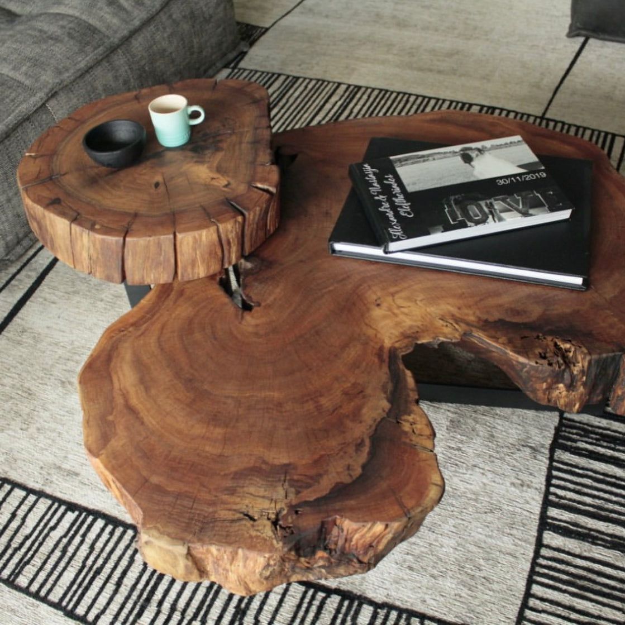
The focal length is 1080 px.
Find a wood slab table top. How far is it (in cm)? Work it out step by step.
Pixel: (158, 187)
Edge pixels: (29, 217), (271, 163)
Size in pixels = sqrt((271 - 29)^2 + (217 - 163)^2) = 248 px
True size ≈ 35.1 cm
Depth = focal length * true size / size in pixels = 1080 * 35.1 / 248 = 152.9 cm
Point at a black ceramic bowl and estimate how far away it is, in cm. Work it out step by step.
Pixel: (115, 142)
Edge pixels: (84, 148), (145, 137)
Size in pixels = sqrt((145 - 84)^2 + (148 - 137)^2) = 62 px
True size ≈ 8.9 cm
Depth = focal length * true size / size in pixels = 1080 * 8.9 / 62 = 155.0 cm
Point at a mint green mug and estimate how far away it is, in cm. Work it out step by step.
Pixel: (173, 119)
Edge pixels: (167, 94), (179, 145)
Size in pixels = sqrt((179 - 167)^2 + (145 - 94)^2) = 52 px
True size ≈ 7.8 cm
Depth = focal length * true size / size in pixels = 1080 * 7.8 / 52 = 162.0 cm
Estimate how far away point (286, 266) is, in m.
1.529
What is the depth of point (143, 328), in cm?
145.2
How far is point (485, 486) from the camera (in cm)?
169.9
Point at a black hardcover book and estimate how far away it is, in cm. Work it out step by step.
Pixel: (488, 252)
Edge pixels: (334, 227), (589, 239)
Size in pixels = sqrt((589 - 334)^2 + (239 - 227)^2) = 255 px
True size ≈ 35.9 cm
Depth = focal length * true size / size in pixels = 1080 * 35.9 / 255 = 152.0 cm
